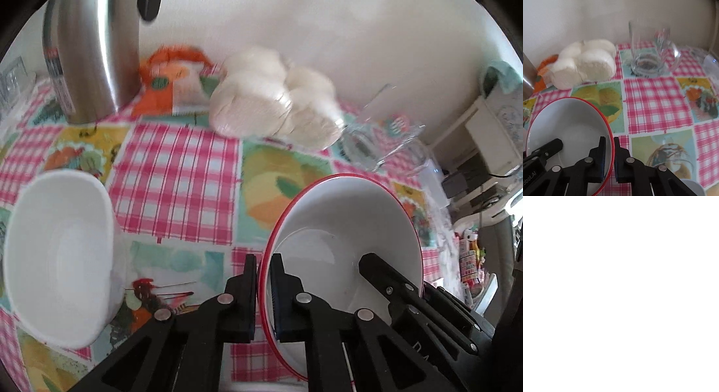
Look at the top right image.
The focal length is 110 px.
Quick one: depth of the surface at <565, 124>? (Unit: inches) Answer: Roughly 5.2 inches from the viewpoint.
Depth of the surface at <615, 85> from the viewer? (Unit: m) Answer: It's 0.222 meters away.
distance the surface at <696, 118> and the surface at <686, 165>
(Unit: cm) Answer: They're about 9.0 centimeters apart.
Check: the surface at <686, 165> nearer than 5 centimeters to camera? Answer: No
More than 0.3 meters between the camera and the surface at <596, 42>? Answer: No
